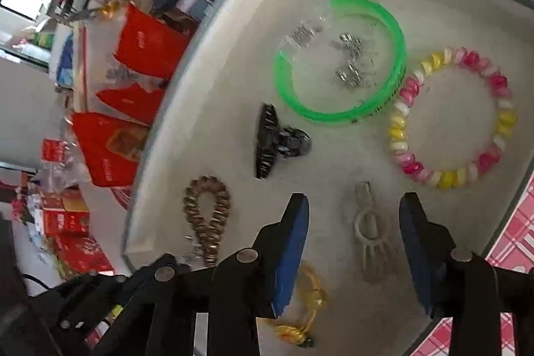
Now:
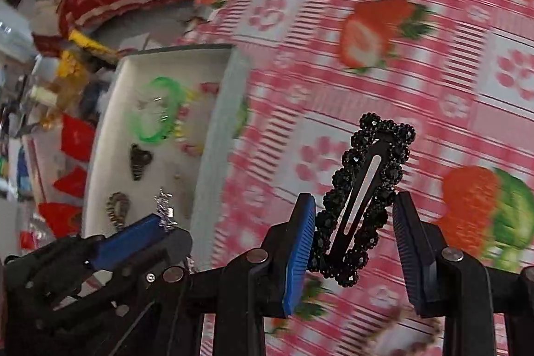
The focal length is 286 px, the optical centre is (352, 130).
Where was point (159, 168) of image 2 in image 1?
[322, 174]
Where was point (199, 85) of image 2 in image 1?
[455, 49]
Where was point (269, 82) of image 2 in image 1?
out of view
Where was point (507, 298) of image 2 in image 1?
on the gripper
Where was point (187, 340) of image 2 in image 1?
on the gripper
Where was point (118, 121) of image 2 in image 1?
[229, 45]
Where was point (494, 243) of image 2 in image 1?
out of view
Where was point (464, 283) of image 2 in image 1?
on the gripper
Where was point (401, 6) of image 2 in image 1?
out of view
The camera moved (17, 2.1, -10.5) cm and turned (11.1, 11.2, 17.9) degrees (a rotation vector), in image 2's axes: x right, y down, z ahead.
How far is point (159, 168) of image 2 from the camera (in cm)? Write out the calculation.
Same point in image 1: (322, 174)
Lens distortion: too large to triangulate
Depth by eye ~ 24.7 cm
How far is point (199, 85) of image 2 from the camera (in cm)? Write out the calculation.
Same point in image 1: (455, 49)
Lens distortion: too large to triangulate
Depth by eye ~ 25.9 cm
